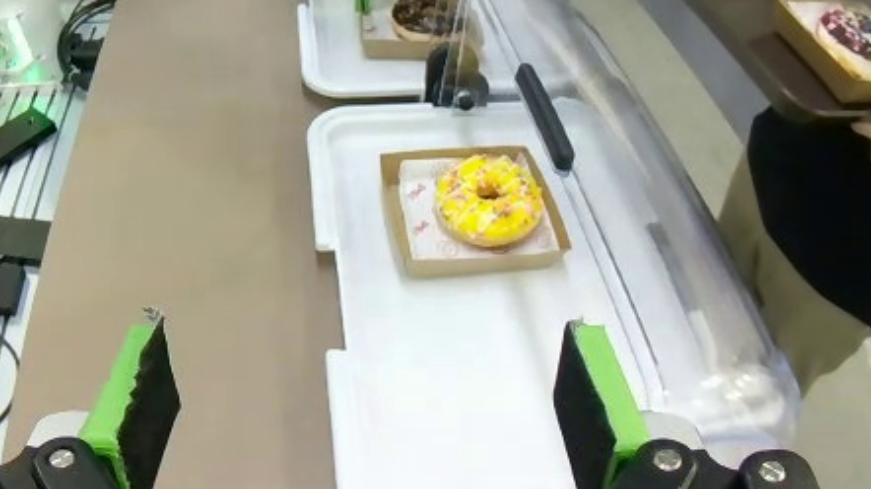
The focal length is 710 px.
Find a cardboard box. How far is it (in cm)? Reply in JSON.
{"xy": [542, 247], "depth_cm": 58.3}
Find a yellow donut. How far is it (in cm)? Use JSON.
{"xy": [491, 208], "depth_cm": 59.2}
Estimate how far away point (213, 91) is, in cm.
76.9
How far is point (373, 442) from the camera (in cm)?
46.1
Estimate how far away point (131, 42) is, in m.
0.85
